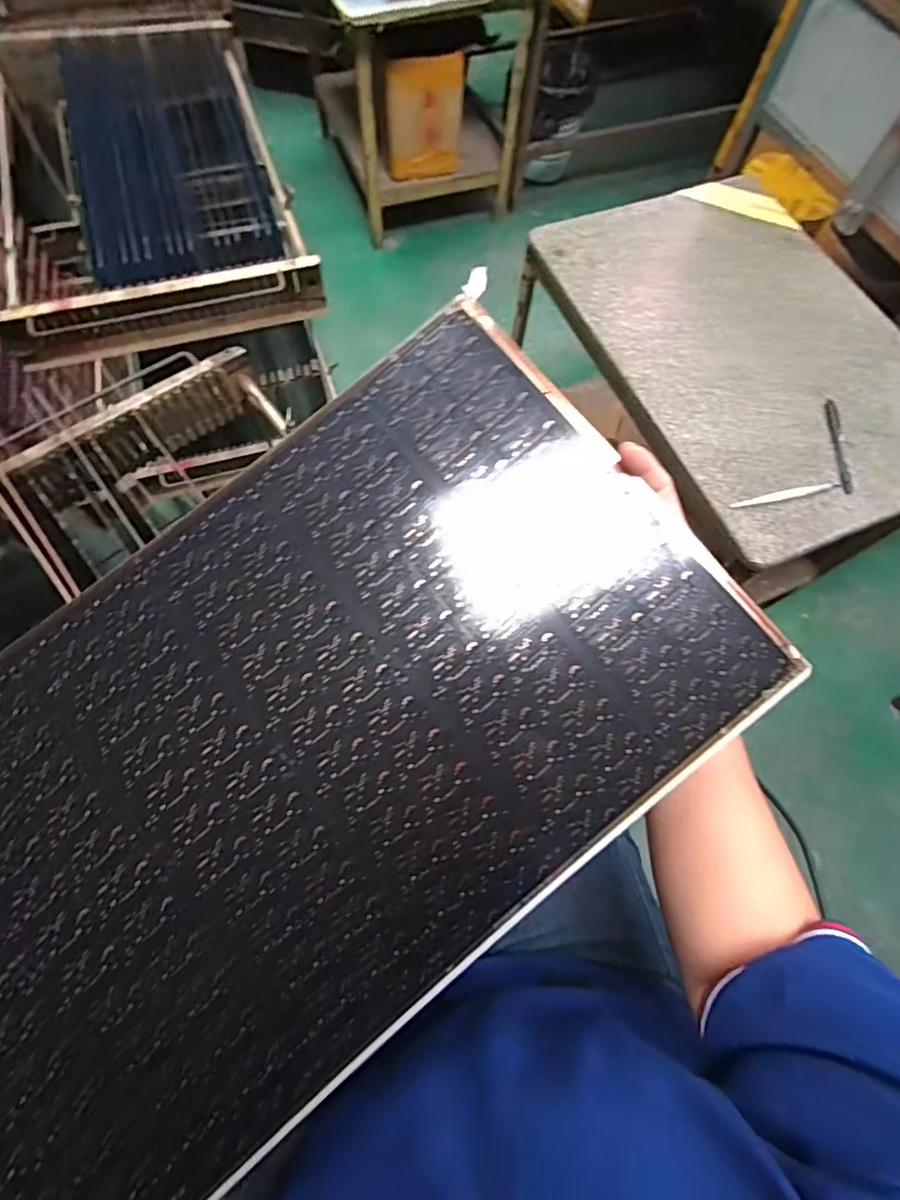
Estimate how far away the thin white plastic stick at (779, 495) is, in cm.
63.6
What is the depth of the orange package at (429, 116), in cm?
131.1
